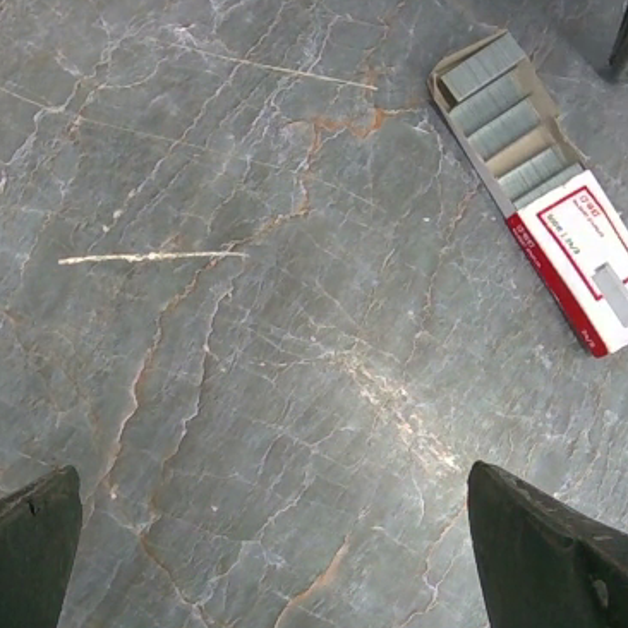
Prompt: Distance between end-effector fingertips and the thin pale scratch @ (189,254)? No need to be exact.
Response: 13 cm

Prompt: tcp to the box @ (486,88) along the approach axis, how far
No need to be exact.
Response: 20 cm

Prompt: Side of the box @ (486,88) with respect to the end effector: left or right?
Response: right

